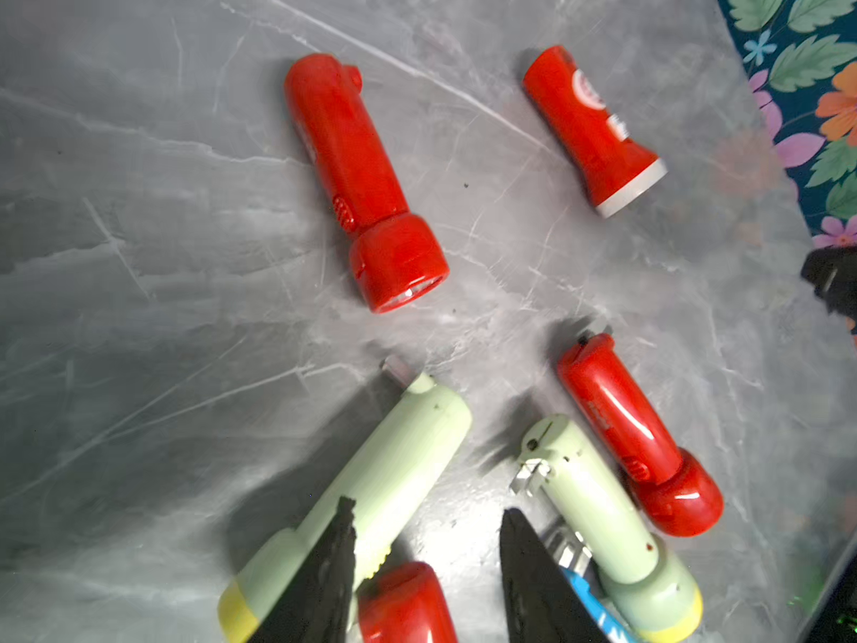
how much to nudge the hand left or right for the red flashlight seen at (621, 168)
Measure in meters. Something like 0.129 meters right.
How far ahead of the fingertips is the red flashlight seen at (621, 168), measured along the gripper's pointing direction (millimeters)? 204 millimeters from the fingertips.
